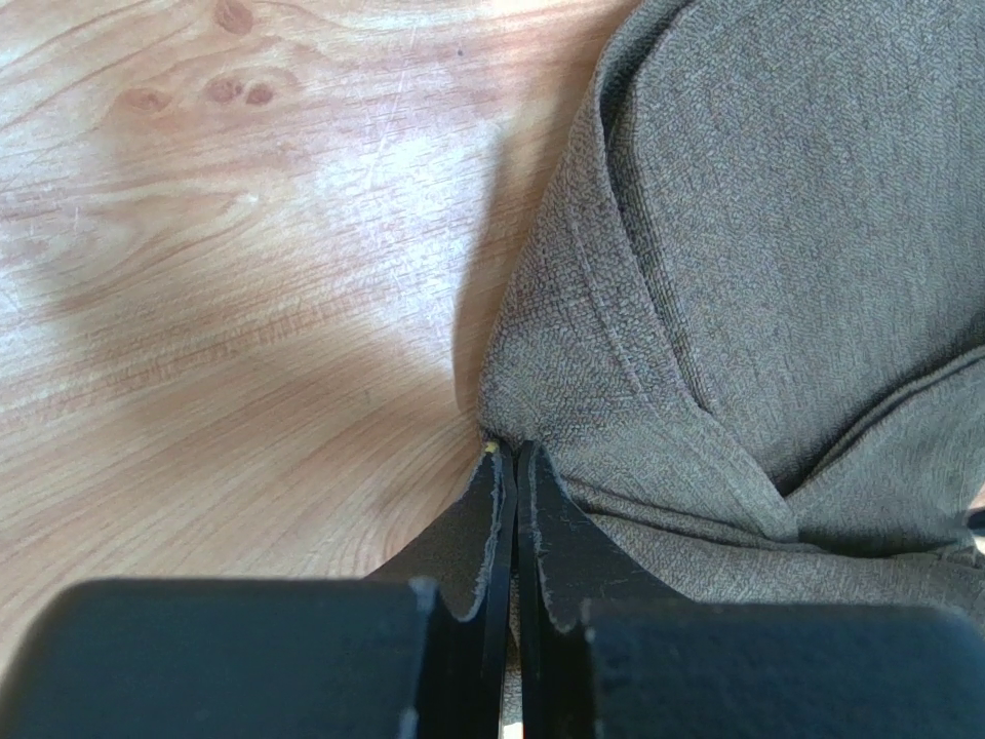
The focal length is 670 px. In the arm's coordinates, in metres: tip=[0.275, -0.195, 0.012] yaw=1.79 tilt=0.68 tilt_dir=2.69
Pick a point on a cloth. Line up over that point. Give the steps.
Cloth: at (836, 260)
Going straight down, the gripper lands at: (504, 449)
Gap right in the image: about 0.099 m
Gap up in the image: about 0.036 m
Image right, in the arm's axes = (cos(yaw), sin(yaw)) = (cos(1.79), sin(1.79)) = (-0.217, 0.976)
Image up, in the arm's axes = (-sin(yaw), cos(yaw)) = (-0.976, -0.217)
Move = gap right * image right + gap up * image up = 0.099 * (-0.217, 0.976) + 0.036 * (-0.976, -0.217) = (-0.057, 0.089) m
New position = tip + move = (0.275, -0.195) + (-0.057, 0.089) = (0.218, -0.106) m
Distance to move = sqrt((-0.057)^2 + 0.089^2) = 0.106 m
Lined up before the move (within 0.02 m)? 0.106 >= 0.02, so no
